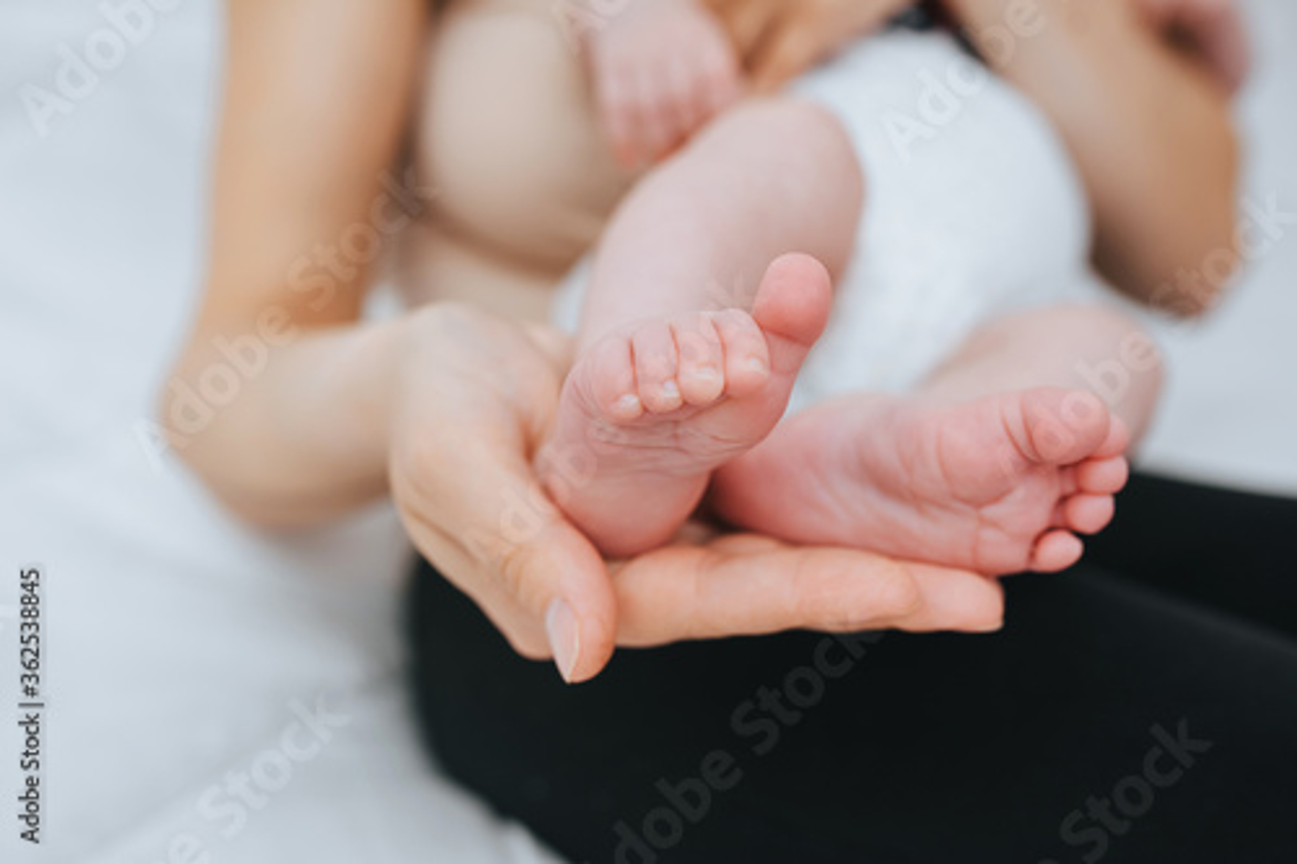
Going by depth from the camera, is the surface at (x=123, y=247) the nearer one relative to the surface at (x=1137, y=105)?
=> no
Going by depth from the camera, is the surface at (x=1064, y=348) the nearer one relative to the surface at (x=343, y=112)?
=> yes
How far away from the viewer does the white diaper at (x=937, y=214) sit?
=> Close to 412 mm.
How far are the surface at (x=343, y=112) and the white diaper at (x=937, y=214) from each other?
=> Roughly 136 mm in a straight line.
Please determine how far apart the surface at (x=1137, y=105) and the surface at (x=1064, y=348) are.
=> 127 mm or so.
